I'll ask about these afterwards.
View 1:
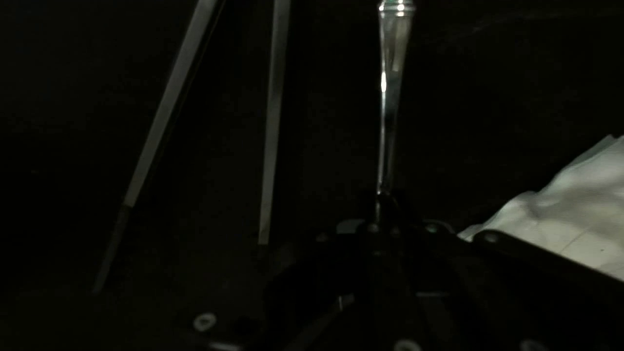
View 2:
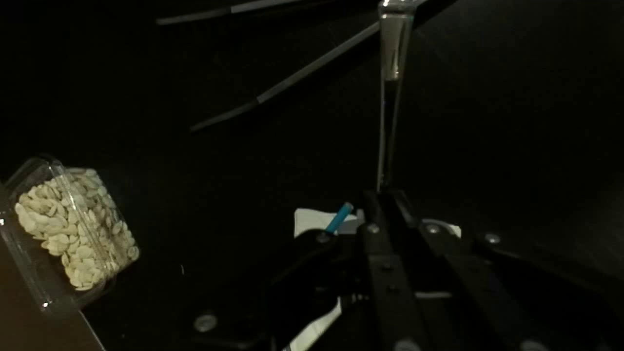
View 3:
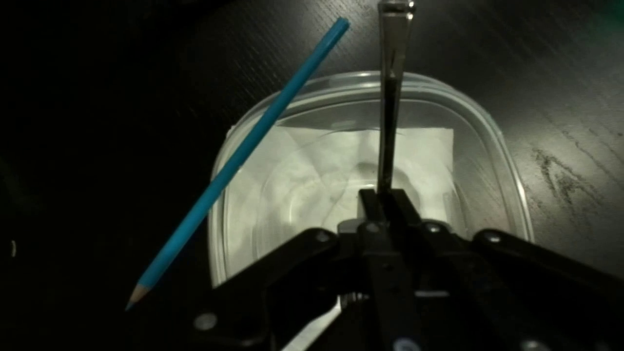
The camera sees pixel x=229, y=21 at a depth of 28.6 centimeters.
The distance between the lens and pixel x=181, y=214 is 26.4 centimeters.
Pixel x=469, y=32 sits 27.8 centimeters from the camera.
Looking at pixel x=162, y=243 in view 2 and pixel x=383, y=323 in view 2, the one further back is pixel x=162, y=243 in view 2.
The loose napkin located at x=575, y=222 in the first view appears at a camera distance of 23.6 centimeters.
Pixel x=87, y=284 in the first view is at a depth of 34.4 centimeters.
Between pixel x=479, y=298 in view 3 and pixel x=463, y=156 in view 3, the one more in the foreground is pixel x=479, y=298 in view 3.
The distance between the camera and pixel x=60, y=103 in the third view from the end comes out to 22.4 centimeters.
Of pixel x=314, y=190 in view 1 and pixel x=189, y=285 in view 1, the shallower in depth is pixel x=314, y=190 in view 1.
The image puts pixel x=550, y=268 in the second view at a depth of 10.4 centimeters.
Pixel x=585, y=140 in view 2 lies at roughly 28.8 centimeters from the camera.
